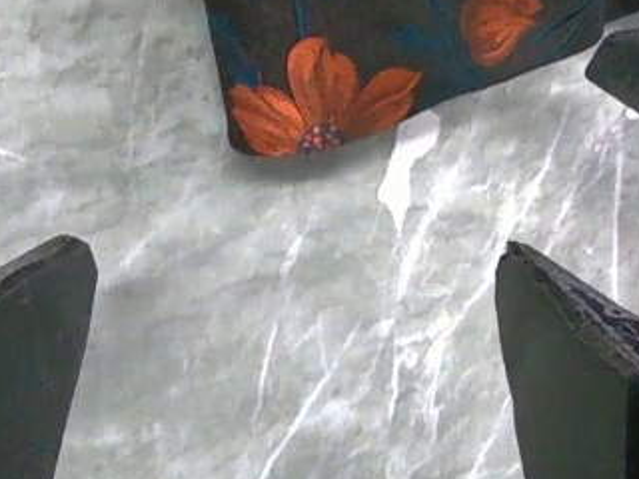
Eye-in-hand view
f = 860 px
Prompt: Compute the norm of the vector from point (182, 184) to point (390, 170). In millimeters, please. Just the number.
Response: 58

Prompt: Find the distance between point (324, 388) and the camera. In millimeters, please. Just the number.
Response: 246

Prompt: At what distance from the camera does point (182, 184) appear, in millimeters? Just the number.
Response: 212

Prompt: depth from camera for point (412, 158)
In millimeters, please. Just the number.
Response: 238

Prompt: how far away is point (364, 38) from the camera in this shot
In millimeters, please. Just the number.
Response: 169

Prompt: Checking: how far is point (390, 170) from my camera right now, in millimeters? Just the number.
Response: 236

Prompt: From where this photo was taken, how far away is point (532, 218), in millimeters? Just the number.
Response: 261

